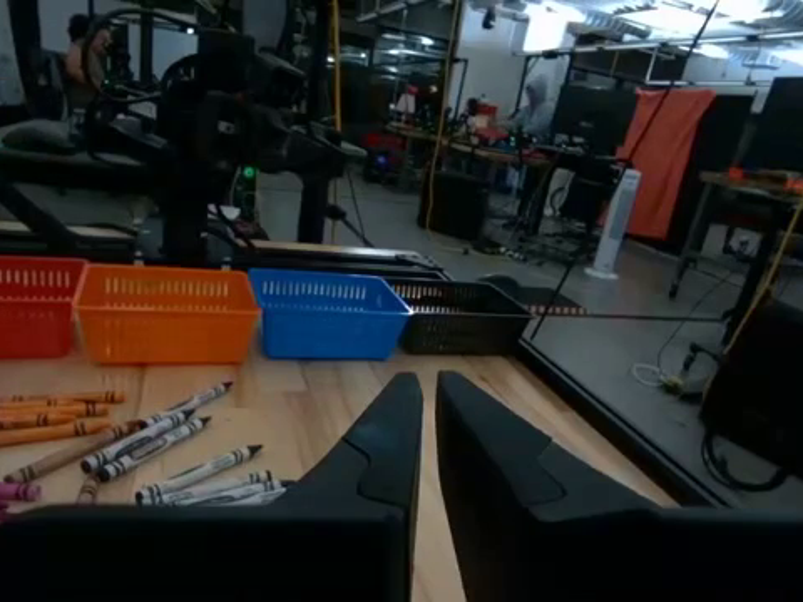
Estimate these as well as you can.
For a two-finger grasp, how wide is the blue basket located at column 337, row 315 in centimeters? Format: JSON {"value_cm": 13.9}
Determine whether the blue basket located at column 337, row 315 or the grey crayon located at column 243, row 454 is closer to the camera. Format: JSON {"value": "grey crayon"}
